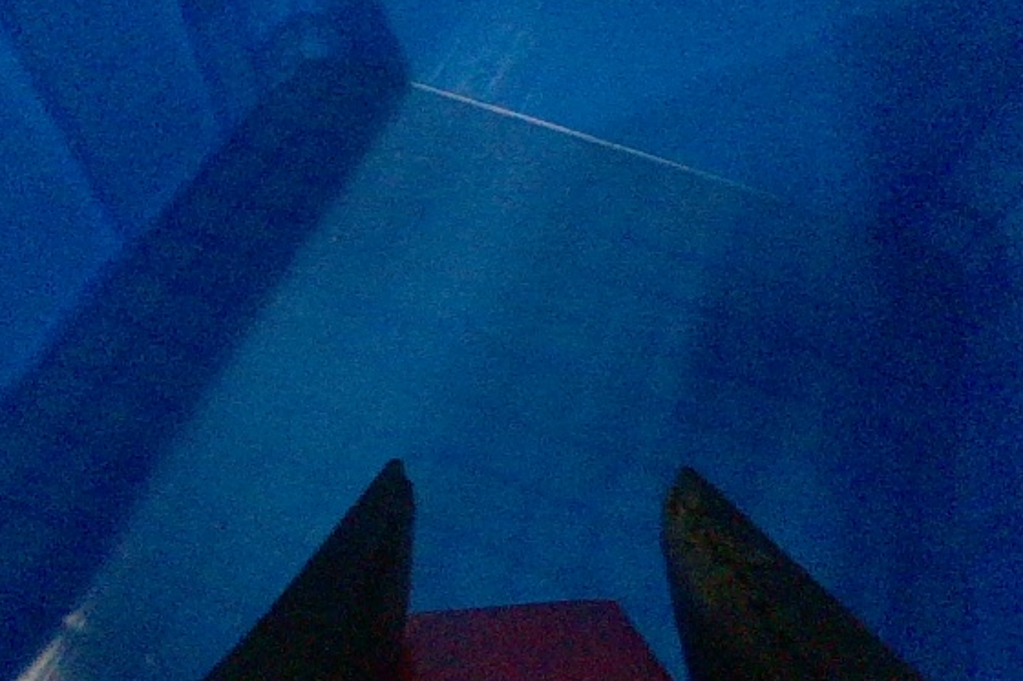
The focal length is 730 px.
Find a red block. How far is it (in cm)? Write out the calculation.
Pixel: (532, 669)
Opposite edges: (402, 670), (665, 670)
Size in pixels = 665 - 402 = 263 px
Physical size ≈ 3.0 cm
Distance from the camera = focal length · physical size / size in pixels = 730 · 3.0 / 263 = 8.3 cm
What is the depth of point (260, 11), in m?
0.314
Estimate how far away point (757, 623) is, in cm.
7.4
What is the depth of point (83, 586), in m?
0.228
